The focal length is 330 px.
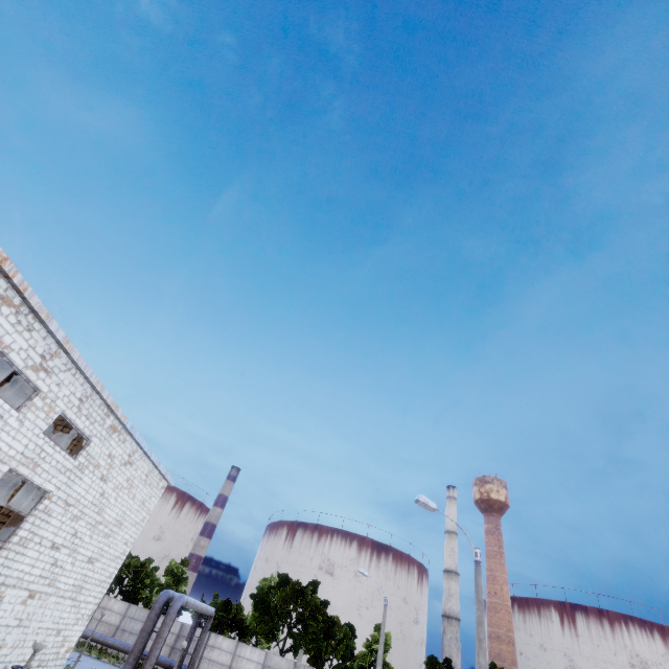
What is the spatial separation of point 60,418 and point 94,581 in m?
9.96

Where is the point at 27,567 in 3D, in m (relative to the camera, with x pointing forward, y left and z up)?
(14.71, 13.49, -10.23)

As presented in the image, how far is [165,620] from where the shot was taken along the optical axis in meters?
20.5

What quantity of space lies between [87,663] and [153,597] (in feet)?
35.8

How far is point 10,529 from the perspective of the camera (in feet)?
46.9

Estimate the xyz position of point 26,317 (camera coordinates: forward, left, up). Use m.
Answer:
(12.15, 11.18, 0.63)

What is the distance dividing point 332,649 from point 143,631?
25.8 meters

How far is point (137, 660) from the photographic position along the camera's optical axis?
20172 millimetres

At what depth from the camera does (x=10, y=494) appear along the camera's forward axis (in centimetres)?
1552

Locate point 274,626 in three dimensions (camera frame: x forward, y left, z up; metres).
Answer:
(33.78, 6.07, -29.51)

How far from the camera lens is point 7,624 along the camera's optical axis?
14.4 meters

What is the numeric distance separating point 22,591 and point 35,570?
2.57ft

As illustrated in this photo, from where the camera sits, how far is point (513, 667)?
5631cm

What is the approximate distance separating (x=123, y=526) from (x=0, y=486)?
24.4 feet

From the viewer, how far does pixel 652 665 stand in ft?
260

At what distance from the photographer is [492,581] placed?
6488 cm

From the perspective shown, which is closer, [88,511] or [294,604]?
[88,511]

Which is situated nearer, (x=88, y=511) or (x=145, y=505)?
(x=88, y=511)

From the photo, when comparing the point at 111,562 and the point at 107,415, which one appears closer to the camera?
the point at 107,415

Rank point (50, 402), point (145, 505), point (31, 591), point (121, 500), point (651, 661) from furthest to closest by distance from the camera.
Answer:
point (651, 661)
point (145, 505)
point (121, 500)
point (31, 591)
point (50, 402)

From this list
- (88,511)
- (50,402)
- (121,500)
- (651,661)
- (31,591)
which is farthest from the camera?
(651,661)

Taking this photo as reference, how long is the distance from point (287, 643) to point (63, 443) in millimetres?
91118

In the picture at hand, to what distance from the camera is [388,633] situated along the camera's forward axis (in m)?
36.6
